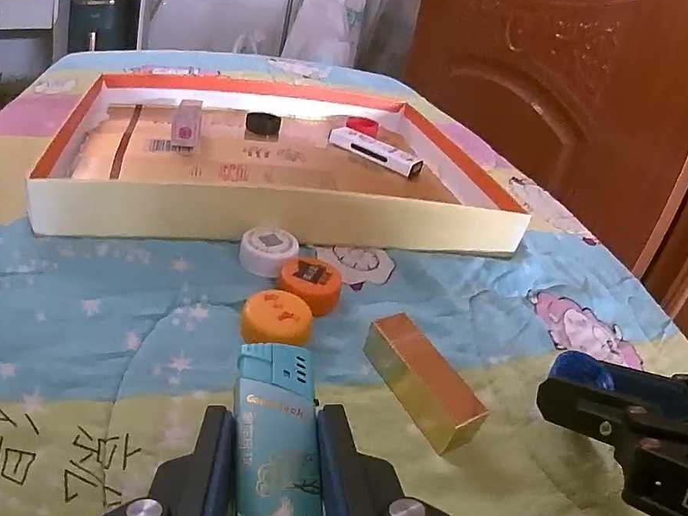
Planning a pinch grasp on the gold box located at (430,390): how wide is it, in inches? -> 1.0 in
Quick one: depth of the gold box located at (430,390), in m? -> 0.168 m
